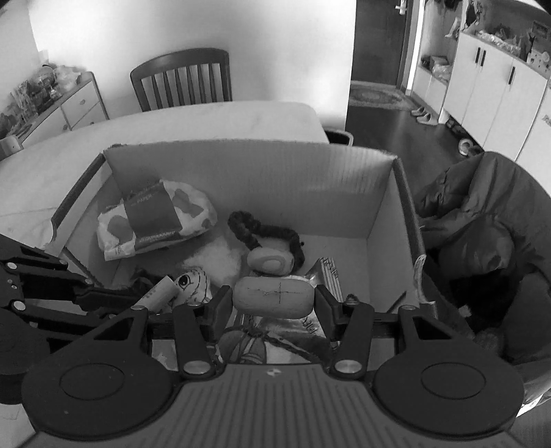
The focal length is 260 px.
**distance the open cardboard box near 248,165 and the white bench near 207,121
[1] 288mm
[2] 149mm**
1

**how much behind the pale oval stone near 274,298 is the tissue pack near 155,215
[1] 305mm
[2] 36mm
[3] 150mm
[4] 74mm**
4

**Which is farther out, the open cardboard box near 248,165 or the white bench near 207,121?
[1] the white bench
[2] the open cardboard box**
1

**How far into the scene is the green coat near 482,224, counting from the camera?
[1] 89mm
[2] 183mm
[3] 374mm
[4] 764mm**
3

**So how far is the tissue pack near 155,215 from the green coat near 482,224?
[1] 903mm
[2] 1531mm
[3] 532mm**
3

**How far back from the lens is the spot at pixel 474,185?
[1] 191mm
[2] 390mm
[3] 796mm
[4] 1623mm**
2

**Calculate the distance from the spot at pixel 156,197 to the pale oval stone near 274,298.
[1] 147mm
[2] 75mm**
1

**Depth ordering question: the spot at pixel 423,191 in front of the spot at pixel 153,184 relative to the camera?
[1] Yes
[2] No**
2

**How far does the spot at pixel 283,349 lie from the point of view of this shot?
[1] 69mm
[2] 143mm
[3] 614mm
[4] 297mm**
2

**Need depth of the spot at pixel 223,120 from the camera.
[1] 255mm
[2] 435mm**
2

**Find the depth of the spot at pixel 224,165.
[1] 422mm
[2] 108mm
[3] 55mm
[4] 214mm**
4

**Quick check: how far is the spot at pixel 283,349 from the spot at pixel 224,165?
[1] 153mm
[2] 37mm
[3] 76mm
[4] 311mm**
1

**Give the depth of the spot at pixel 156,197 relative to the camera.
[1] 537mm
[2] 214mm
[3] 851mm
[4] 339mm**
2

